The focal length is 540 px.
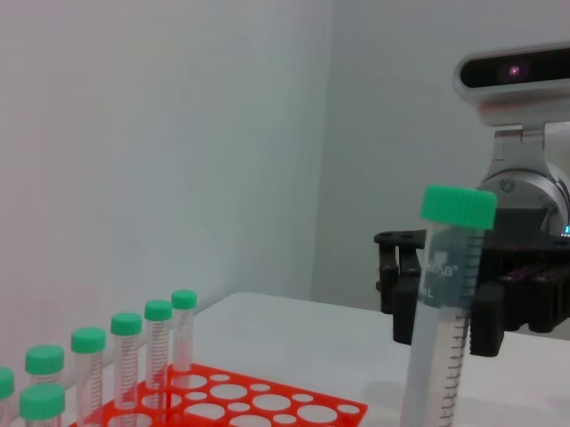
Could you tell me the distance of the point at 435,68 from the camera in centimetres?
109.0

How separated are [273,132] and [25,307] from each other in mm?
532

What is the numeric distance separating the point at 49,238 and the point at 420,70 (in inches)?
33.52

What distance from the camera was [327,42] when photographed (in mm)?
1114

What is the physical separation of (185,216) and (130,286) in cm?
12.2

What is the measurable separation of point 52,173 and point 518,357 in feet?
1.75

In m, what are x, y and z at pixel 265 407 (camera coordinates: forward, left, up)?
(0.384, 0.009, -0.136)

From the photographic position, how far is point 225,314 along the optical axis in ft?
2.26

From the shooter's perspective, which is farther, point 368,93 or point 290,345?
point 368,93

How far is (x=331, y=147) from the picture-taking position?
1164 mm

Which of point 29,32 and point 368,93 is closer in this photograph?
point 29,32

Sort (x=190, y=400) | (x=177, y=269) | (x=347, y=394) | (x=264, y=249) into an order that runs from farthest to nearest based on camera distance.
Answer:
(x=264, y=249)
(x=177, y=269)
(x=347, y=394)
(x=190, y=400)

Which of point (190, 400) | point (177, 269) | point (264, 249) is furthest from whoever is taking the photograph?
point (264, 249)

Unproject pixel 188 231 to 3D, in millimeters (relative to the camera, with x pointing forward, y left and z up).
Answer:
(673, 113, -20)

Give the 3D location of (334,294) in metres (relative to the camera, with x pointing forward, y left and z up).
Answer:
(1.191, -0.121, -0.174)

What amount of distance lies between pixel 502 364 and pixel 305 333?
221mm

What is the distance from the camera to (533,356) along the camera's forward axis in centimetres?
63.4

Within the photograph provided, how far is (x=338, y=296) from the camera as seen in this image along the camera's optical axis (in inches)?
46.77

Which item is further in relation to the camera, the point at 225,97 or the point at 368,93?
the point at 368,93

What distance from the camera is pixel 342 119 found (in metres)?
1.15

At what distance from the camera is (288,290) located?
103.2 centimetres

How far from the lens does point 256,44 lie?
0.81 m

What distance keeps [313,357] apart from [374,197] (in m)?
0.62
